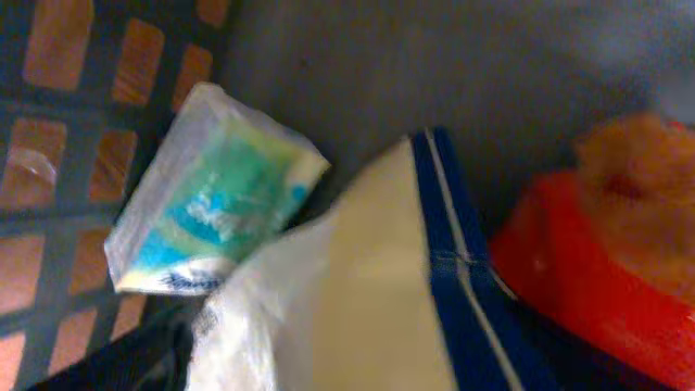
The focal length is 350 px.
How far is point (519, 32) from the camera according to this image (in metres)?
0.123

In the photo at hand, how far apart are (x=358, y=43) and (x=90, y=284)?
14.3cm

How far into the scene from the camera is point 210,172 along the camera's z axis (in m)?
0.120

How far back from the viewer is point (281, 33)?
14.9cm

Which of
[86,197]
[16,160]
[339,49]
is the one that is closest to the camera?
[16,160]

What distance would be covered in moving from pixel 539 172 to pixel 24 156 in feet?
0.538

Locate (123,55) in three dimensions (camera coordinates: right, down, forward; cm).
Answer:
(-7.5, -4.7, 11.6)

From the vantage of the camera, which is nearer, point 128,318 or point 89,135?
point 89,135

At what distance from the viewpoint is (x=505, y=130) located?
0.127m

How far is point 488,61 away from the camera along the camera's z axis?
0.127 meters

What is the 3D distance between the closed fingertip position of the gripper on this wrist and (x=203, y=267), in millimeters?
70

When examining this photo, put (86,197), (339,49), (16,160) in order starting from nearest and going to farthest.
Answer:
(16,160) → (86,197) → (339,49)

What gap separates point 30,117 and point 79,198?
0.102 ft

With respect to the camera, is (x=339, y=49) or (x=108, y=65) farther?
(x=339, y=49)

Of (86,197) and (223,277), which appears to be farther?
(223,277)

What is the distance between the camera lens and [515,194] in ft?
0.414

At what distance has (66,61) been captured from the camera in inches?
4.06

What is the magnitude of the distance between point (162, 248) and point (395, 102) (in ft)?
0.333

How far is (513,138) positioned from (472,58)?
0.108ft

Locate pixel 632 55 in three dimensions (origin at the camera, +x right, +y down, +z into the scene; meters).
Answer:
(0.092, -0.046, 0.113)

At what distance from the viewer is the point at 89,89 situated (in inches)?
4.37

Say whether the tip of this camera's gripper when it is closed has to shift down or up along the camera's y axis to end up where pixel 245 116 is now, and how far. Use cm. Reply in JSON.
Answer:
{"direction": "up", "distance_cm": 6.1}

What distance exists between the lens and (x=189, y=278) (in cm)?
13.6

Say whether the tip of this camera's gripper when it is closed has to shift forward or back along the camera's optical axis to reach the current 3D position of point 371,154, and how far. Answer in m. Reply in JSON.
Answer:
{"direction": "forward", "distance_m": 0.047}

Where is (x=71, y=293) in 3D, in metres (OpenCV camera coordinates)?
(-0.105, 0.037, 0.132)

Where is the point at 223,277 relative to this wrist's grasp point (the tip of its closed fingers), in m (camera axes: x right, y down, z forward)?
(-0.050, -0.001, 0.048)
